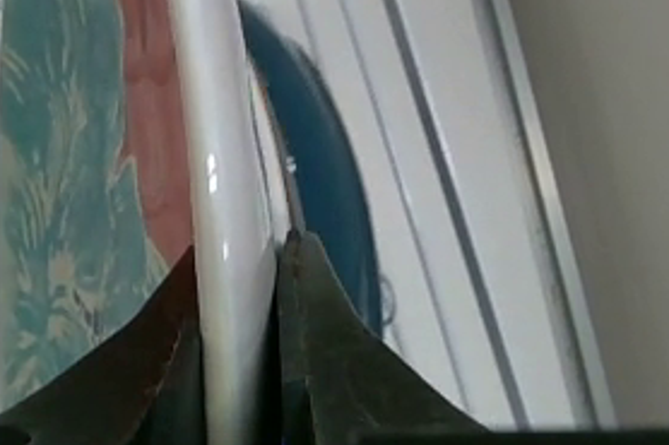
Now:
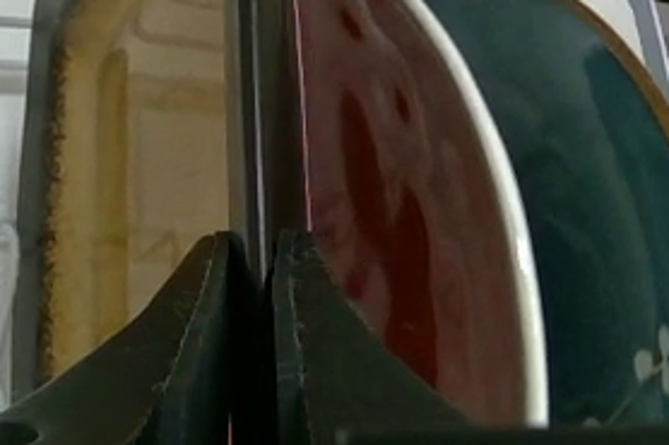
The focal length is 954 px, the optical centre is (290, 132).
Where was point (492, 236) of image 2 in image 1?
moved
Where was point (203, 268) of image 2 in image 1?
on the gripper
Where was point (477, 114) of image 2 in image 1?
moved
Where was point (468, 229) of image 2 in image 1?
moved
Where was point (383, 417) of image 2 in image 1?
on the gripper
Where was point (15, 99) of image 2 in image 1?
out of view
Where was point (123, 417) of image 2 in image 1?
on the gripper
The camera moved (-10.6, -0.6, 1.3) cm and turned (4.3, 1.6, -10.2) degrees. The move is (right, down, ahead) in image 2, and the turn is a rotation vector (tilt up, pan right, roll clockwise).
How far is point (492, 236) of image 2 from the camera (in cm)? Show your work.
Same point in image 1: it moved, so can't triangulate
Estimated depth ≈ 18.4 cm
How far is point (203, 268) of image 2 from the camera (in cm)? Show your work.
Same point in image 1: it moves with the camera, so can't triangulate
Estimated depth ≈ 12.8 cm
